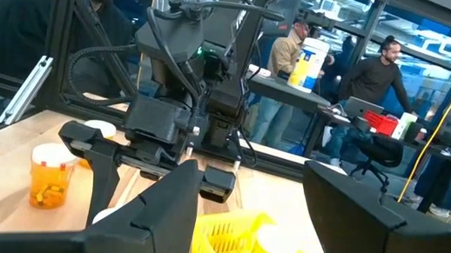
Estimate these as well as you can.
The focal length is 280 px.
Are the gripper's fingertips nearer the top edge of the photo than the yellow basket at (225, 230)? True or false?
True.
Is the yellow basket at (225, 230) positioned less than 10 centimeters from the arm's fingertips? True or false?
False.
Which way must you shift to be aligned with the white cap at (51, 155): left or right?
Left.
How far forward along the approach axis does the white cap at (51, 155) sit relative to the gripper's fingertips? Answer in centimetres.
18.8 centimeters.
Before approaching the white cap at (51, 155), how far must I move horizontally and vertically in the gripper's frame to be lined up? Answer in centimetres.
21.1 centimeters left, 9.2 centimeters down.
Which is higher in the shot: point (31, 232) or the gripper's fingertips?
The gripper's fingertips.
